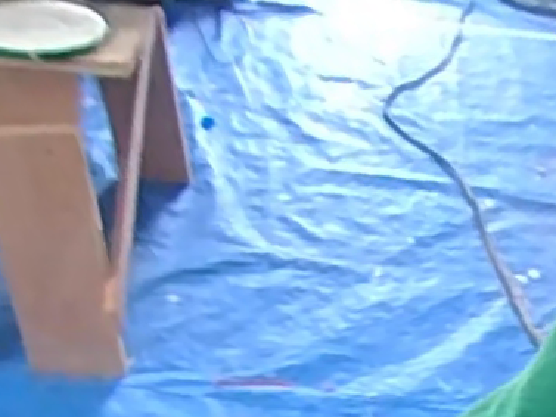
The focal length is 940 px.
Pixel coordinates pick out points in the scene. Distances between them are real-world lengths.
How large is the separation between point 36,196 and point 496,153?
116.9 centimetres

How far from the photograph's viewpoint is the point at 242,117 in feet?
6.92

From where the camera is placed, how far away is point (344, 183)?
1923 mm

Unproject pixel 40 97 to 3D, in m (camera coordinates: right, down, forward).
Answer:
(-0.283, -0.132, 1.170)

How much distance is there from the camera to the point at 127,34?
1219mm

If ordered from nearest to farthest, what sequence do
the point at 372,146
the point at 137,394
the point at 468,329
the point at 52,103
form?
1. the point at 52,103
2. the point at 137,394
3. the point at 468,329
4. the point at 372,146

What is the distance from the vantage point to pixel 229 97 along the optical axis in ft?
7.07

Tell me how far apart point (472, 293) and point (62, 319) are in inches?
27.62

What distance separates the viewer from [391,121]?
7.040 feet

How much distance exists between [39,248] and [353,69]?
4.230 ft

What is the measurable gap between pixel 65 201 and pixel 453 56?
1471 millimetres

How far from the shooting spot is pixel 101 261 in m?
1.36

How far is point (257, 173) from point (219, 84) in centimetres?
32.9

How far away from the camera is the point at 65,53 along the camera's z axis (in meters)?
1.11

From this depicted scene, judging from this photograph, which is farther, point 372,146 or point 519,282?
point 372,146

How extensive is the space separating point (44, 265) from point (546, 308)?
849 mm

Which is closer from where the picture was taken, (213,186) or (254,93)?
(213,186)

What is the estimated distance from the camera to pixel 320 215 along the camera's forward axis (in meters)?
1.82

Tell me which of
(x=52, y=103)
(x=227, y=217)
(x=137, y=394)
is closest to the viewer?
(x=52, y=103)

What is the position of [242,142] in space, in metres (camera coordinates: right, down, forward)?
(-0.073, -0.139, 2.002)

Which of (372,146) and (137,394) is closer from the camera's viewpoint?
(137,394)

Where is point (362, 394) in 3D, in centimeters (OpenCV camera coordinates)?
(12.8, 28.5, 142.8)

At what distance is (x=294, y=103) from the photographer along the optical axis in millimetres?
2154
